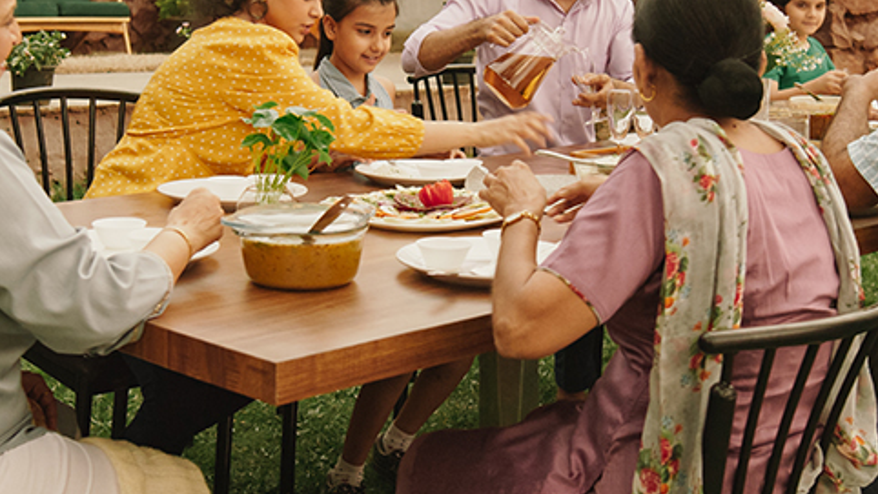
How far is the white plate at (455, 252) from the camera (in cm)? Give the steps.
Edges: (398, 258), (557, 246)
Physical size ≈ 23.1 cm
Apparent size = √((557 - 398)² + (258 - 246)²) = 159 px
Focal length ≈ 1290 px
Distance from the camera = focal length · physical size / apparent size = 1290 · 23.1 / 159 = 187.4 cm
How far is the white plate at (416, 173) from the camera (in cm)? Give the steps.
Edges: (354, 167), (478, 165)
Physical size ≈ 25.9 cm
Apparent size = √((478 - 354)² + (167 - 165)²) = 124 px
Distance from the camera = focal length · physical size / apparent size = 1290 · 25.9 / 124 = 269.4 cm
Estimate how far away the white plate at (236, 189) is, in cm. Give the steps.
Edges: (160, 193), (306, 193)
Physical size ≈ 27.2 cm
Apparent size = 306 - 160 = 146 px
Distance from the camera = focal length · physical size / apparent size = 1290 · 27.2 / 146 = 240.3 cm
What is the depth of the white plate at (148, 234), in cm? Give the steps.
Edges: (90, 234), (219, 248)
Physical size ≈ 19.0 cm
Apparent size = √((219 - 90)² + (248 - 234)²) = 130 px
Distance from the camera = focal length · physical size / apparent size = 1290 · 19.0 / 130 = 188.5 cm
